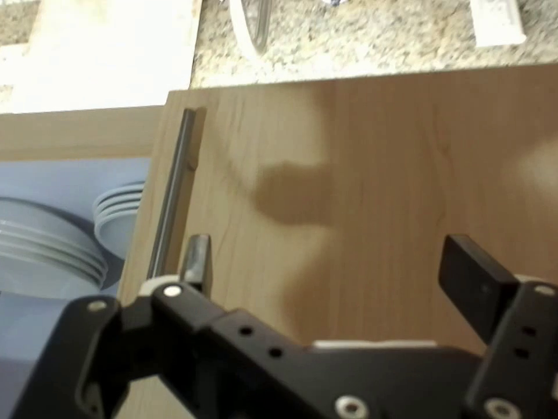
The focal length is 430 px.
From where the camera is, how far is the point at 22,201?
507 mm

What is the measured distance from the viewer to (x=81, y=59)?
2.696ft

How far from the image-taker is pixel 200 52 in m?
0.835

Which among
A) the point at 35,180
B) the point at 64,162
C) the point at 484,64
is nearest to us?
the point at 64,162

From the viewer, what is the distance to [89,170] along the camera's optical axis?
0.429 metres

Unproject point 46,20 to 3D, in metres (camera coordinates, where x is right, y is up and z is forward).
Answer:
(-0.496, 0.403, 0.876)

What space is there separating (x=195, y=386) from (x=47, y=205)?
0.496 m

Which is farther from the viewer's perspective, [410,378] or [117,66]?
[117,66]

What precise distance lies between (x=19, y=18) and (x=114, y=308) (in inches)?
45.81

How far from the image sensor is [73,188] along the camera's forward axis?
1.537 feet

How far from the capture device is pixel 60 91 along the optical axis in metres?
0.804

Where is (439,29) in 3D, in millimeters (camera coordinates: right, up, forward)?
(280, 314, 769)

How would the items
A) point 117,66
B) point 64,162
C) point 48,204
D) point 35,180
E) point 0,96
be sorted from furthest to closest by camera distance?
point 0,96 > point 117,66 > point 48,204 > point 35,180 > point 64,162

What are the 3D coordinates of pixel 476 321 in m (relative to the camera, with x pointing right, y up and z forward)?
(0.063, -0.036, 0.142)

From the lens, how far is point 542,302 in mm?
116

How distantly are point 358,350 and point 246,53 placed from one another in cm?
64.9

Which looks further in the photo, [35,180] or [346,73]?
[346,73]

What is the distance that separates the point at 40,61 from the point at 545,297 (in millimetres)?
963

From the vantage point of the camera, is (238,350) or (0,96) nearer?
(238,350)

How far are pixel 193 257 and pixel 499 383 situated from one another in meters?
0.088

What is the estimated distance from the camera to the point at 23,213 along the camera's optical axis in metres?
0.483

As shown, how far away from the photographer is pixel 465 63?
73.3 cm

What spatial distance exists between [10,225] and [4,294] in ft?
0.922
